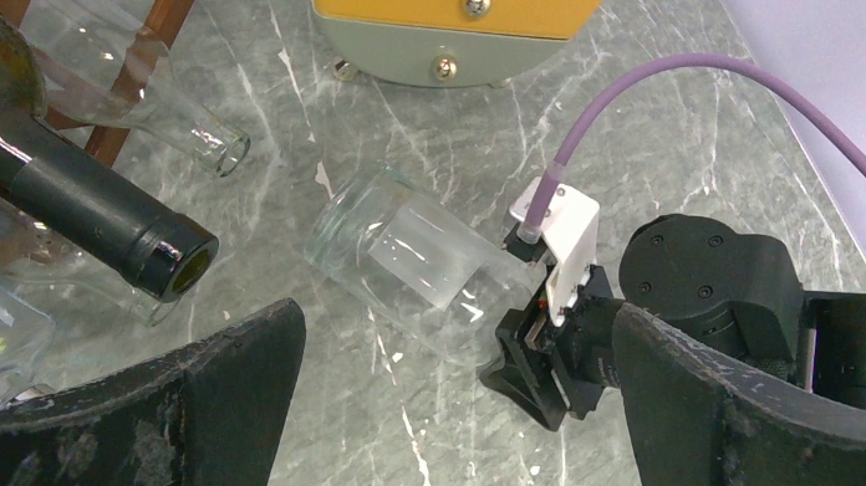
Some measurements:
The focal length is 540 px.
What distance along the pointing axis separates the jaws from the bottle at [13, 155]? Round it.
5cm
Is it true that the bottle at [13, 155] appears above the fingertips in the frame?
yes
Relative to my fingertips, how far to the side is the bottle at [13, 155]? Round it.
14cm to the left
